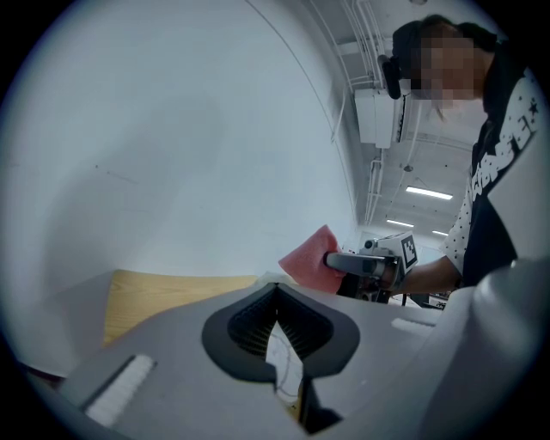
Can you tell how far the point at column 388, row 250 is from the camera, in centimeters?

about 17.7 cm

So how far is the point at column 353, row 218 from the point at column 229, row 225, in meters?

about 3.501 m

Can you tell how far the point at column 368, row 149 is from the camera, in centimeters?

about 210.6 cm

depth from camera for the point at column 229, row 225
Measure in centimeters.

about 49.5 cm

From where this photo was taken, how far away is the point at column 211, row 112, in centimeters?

about 33.4 cm

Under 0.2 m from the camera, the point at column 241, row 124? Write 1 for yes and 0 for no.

0

